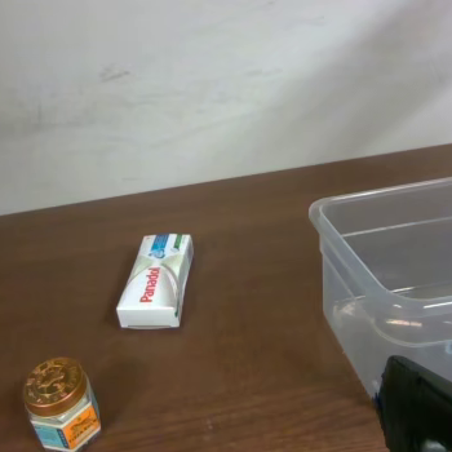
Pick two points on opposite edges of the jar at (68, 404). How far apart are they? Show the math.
True span ~ 3.8 cm
Edge pixels: (30, 417), (93, 396)
Span in pixels = sqrt((93 - 30)**2 + (417 - 396)**2) = 66 px
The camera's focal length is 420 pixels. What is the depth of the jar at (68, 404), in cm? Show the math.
Depth = focal length * true span / span in pixels = 420 * 3.8 / 66 = 24.2 cm
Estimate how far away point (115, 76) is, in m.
0.545
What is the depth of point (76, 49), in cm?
52.6
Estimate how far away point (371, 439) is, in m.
0.251
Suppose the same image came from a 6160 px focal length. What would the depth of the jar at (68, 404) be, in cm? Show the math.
Depth = focal length * true span / span in pixels = 6160 * 3.8 / 66 = 354.7 cm
